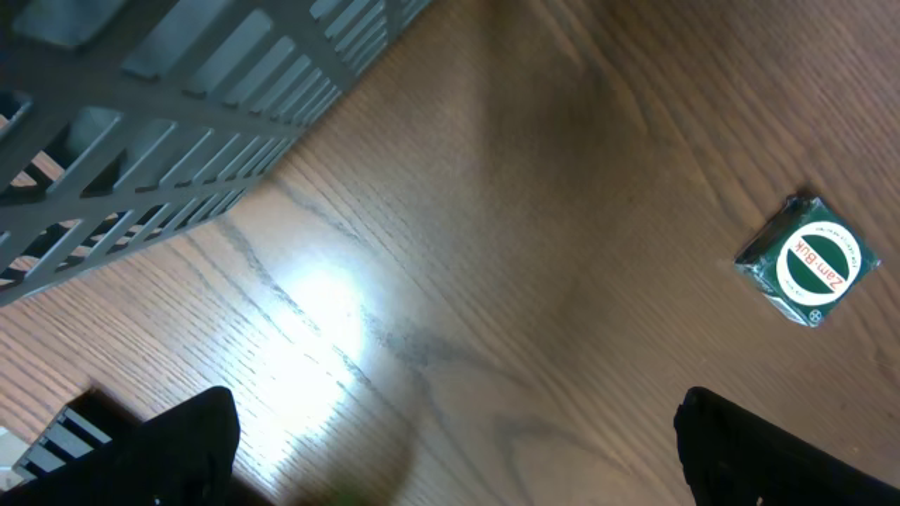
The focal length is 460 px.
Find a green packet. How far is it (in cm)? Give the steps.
Position in the image: (805, 260)
Opposite edges: (768, 223), (842, 297)
Span in pixels = √((842 - 768)² + (297 - 223)²) = 105 px
Physical span ≈ 6.9 cm
Depth = focal length × physical span / span in pixels = 460 × 6.9 / 105 = 30.2 cm
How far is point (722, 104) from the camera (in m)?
0.30
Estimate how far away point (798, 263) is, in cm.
30.2
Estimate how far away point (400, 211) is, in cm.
30.4
